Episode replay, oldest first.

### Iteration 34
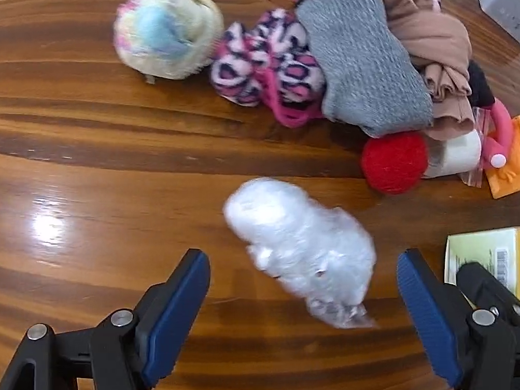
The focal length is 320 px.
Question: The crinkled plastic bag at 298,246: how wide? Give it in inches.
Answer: Approximately 1.8 in.


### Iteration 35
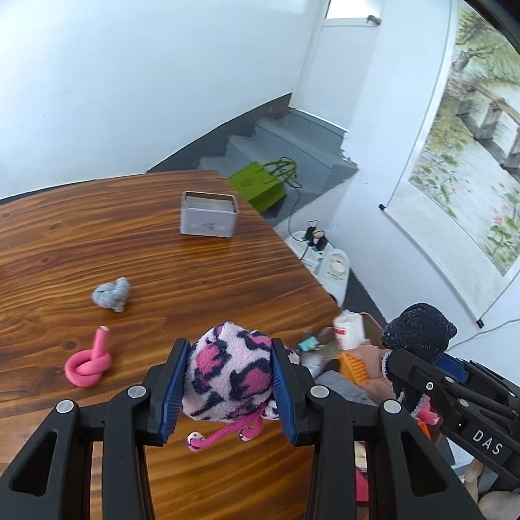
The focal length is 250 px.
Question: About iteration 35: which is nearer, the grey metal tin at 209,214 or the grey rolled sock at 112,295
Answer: The grey rolled sock.

